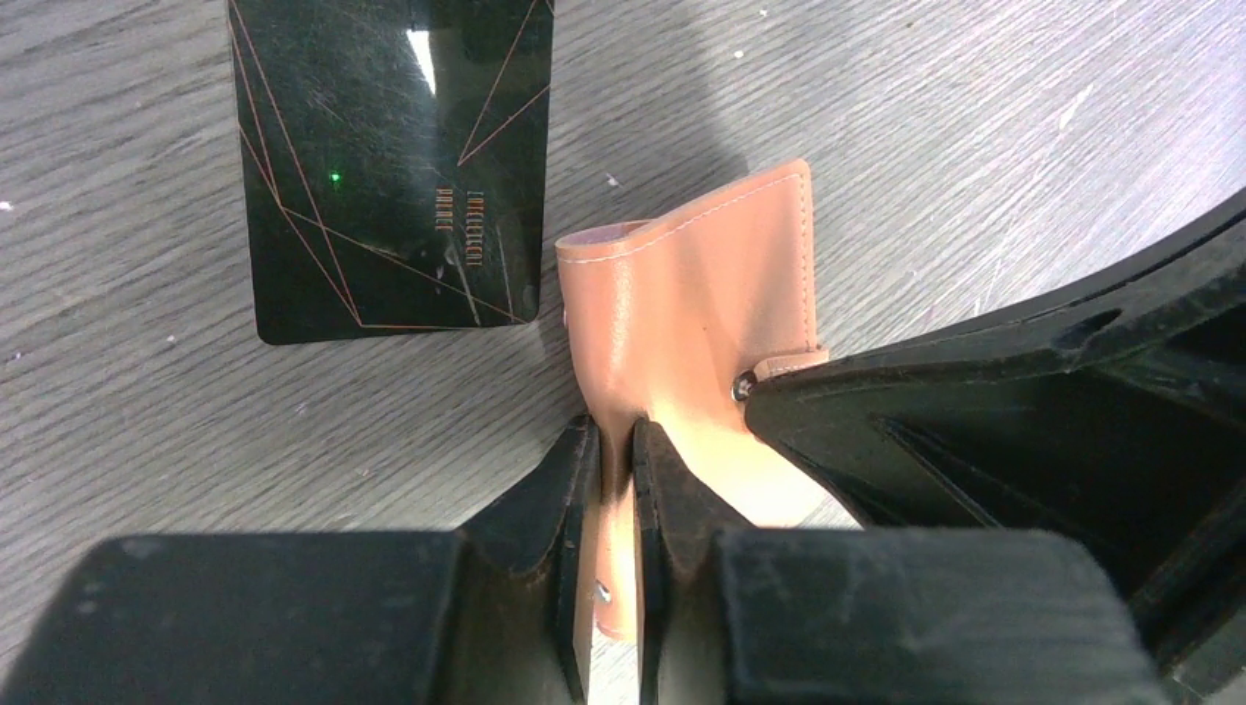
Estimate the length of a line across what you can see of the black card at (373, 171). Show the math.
True size: about 5.3 cm
Edges: (244, 171), (544, 171)
Apparent size = 544 - 244 = 300 px
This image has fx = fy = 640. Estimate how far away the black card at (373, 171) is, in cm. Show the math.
Depth = focal length * true size / apparent size = 640 * 5.3 / 300 = 11.3 cm
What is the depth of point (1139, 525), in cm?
9.7
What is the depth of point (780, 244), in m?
0.15
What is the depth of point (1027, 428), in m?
0.10
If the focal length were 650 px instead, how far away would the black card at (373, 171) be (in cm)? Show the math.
Depth = focal length * true size / apparent size = 650 * 5.3 / 300 = 11.5 cm
